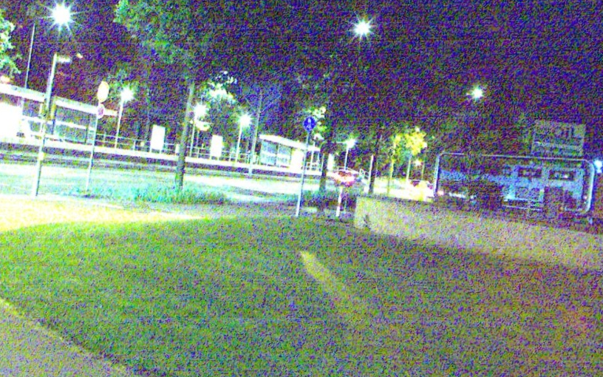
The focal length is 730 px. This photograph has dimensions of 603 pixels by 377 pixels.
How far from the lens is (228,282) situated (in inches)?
257

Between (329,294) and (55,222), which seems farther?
(55,222)

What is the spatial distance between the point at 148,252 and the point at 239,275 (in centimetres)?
155

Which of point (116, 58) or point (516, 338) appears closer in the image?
point (516, 338)

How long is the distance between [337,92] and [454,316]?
3288 cm

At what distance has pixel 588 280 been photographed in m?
7.12

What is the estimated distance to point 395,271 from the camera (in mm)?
6868

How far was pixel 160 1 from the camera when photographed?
22800 millimetres

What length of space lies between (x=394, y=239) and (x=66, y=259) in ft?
11.3

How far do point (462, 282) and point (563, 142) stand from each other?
60.0 metres

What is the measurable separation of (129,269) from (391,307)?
2519 mm

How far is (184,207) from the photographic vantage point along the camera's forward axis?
832 inches

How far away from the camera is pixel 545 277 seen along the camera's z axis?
704cm

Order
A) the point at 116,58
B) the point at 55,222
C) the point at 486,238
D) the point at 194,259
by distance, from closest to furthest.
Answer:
the point at 194,259
the point at 486,238
the point at 55,222
the point at 116,58

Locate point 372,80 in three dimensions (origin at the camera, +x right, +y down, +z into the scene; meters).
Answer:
(3.19, -4.95, 35.69)

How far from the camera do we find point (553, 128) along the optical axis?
63.8 metres

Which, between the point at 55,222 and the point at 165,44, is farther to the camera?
the point at 165,44

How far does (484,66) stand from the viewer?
6365 cm

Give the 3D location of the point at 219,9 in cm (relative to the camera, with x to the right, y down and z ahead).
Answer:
(-267, -551, 2309)

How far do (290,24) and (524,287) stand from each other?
1837cm

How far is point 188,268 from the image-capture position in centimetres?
700

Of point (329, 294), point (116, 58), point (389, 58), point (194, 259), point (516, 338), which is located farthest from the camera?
point (116, 58)

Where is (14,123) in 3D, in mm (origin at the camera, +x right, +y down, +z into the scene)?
(-18632, -4048, 44965)
